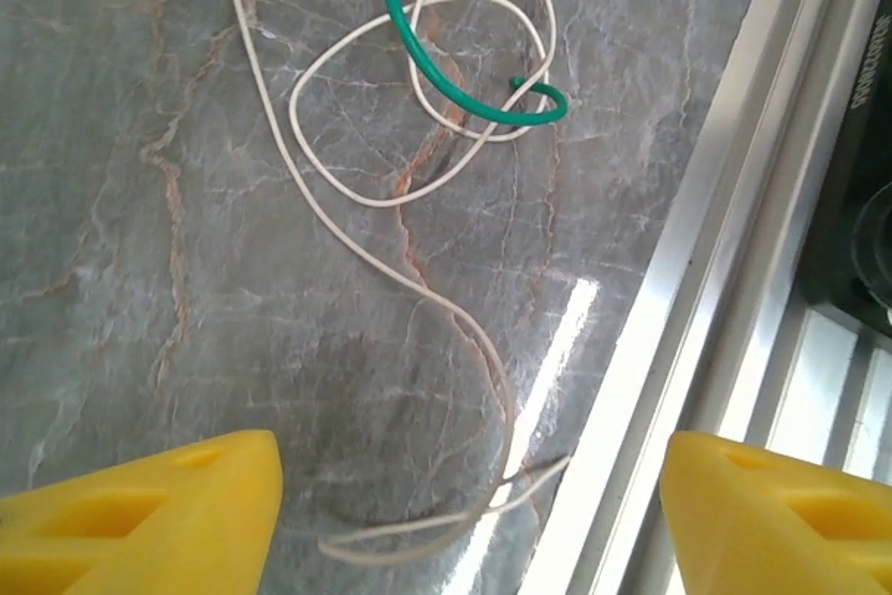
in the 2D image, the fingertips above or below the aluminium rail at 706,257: below
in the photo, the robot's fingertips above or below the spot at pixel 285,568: above
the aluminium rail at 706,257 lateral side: right
